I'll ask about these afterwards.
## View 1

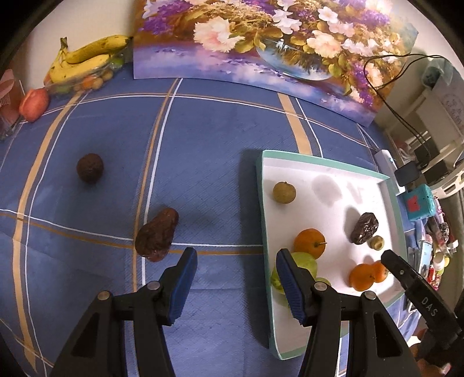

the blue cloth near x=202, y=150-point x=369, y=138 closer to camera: The blue cloth near x=202, y=150.
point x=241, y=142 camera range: 23 cm.
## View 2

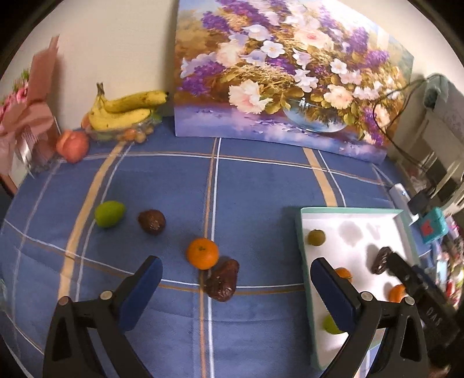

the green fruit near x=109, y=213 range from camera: 21 cm.
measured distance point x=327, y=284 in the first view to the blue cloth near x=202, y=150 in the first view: 19 cm.
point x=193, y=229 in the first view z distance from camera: 18 cm.
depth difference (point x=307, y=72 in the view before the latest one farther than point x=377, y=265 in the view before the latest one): 7 cm.
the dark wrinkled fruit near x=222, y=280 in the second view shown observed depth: 18 cm.
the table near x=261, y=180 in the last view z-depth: 30 cm.
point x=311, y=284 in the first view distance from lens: 8 cm.
